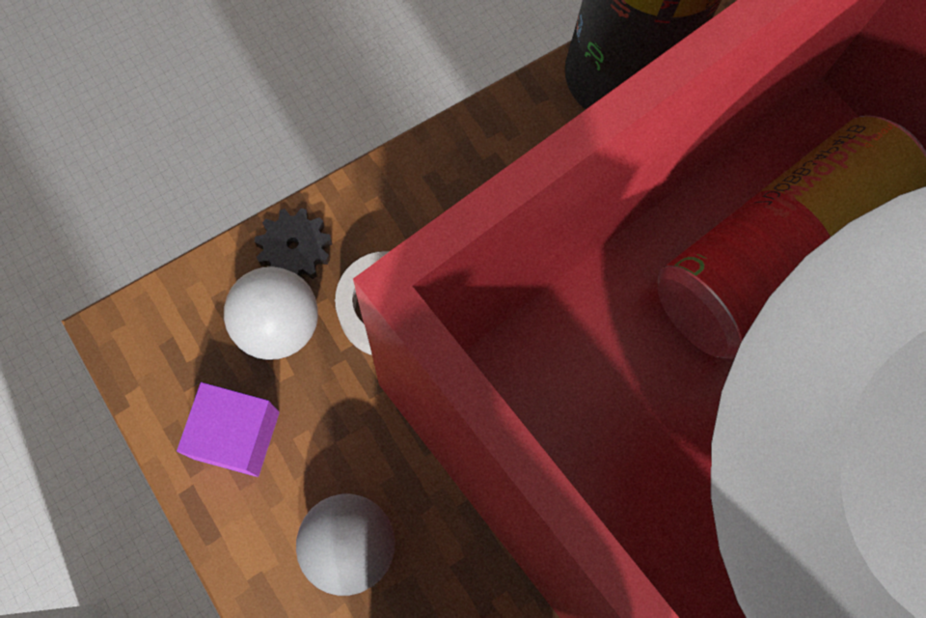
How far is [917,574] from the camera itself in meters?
0.30

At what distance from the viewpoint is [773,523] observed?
305mm

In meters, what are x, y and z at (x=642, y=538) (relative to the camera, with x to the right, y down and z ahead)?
(0.083, 0.106, 0.424)

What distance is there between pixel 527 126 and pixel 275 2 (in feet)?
3.94

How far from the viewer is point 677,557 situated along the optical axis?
0.42m

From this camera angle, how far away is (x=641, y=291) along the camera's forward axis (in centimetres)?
45.6

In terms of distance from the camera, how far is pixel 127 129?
1475 millimetres

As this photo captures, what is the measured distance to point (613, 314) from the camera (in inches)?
17.81

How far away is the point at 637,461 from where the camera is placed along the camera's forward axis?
433 millimetres

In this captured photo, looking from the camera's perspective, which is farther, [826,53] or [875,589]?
[826,53]

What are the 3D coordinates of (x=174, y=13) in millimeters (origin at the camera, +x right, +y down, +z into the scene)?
(-483, -495, 1535)

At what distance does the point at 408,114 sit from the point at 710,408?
1141 mm

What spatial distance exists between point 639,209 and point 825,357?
15.5 centimetres

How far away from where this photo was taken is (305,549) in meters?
0.39

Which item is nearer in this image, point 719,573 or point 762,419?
point 762,419

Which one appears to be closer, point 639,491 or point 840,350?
point 840,350

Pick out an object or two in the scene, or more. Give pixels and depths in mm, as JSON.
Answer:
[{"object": "ball", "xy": [345, 545], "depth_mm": 379}, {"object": "gear", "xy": [290, 235], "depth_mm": 452}]

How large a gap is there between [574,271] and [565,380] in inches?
2.19
